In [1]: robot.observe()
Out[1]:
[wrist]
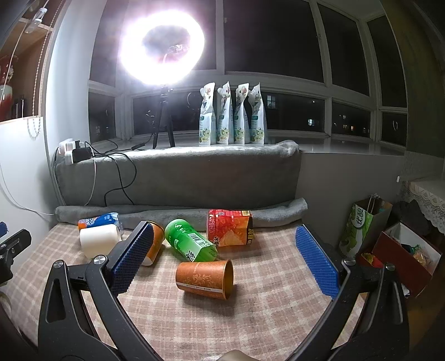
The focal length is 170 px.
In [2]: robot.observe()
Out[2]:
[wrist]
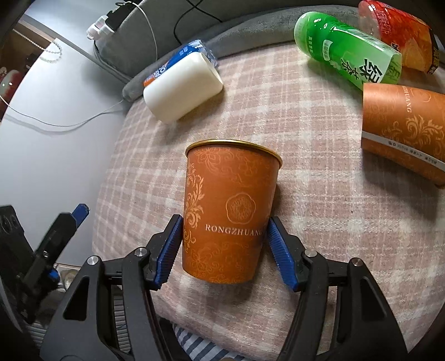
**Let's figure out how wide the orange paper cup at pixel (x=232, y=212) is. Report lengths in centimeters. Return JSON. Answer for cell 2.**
{"answer_cm": 5.7}

